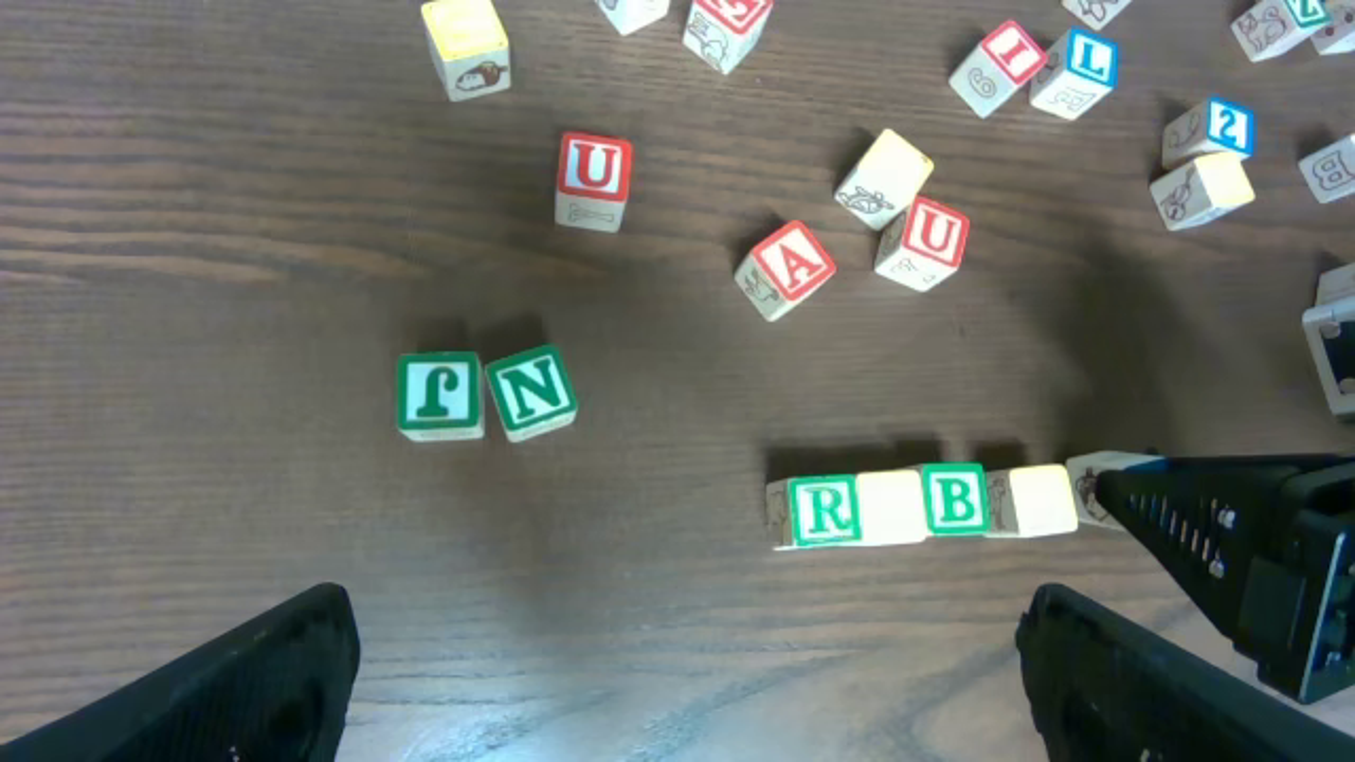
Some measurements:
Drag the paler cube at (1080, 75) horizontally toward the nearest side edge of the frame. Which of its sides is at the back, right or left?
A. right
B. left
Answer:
B.
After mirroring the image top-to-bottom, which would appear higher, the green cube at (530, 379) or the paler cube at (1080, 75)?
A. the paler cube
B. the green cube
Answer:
B.
